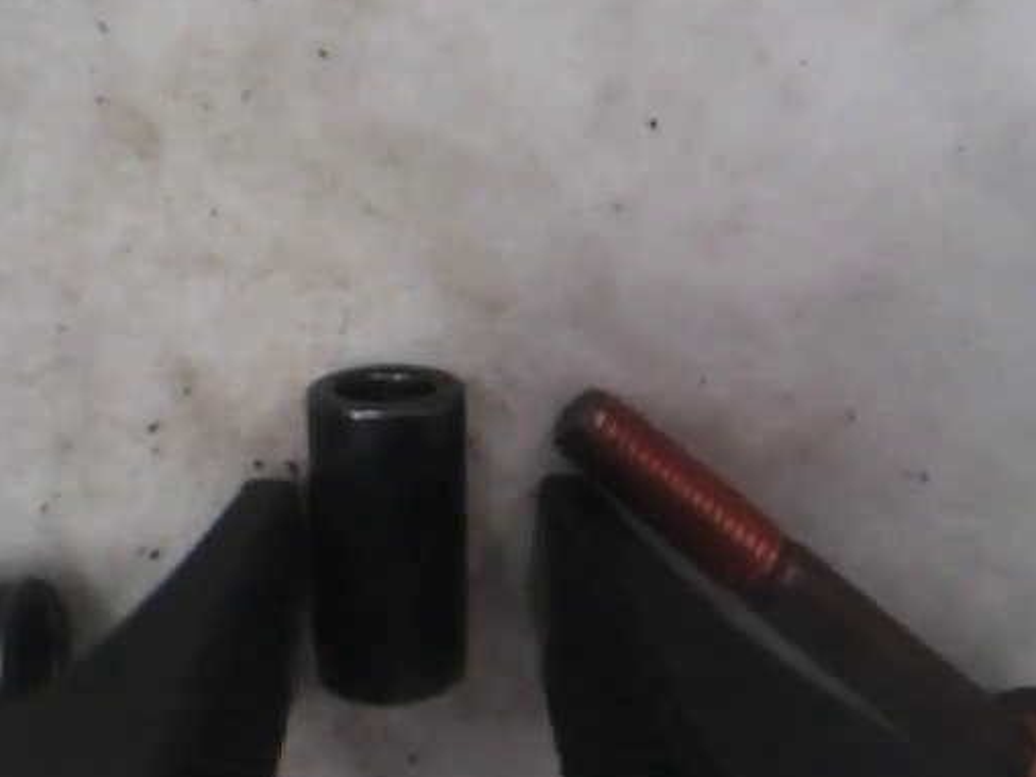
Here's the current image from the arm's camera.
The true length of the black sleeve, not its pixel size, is 3.7 centimetres.
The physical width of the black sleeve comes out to 1.7 centimetres.
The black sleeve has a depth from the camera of 10.7 centimetres.
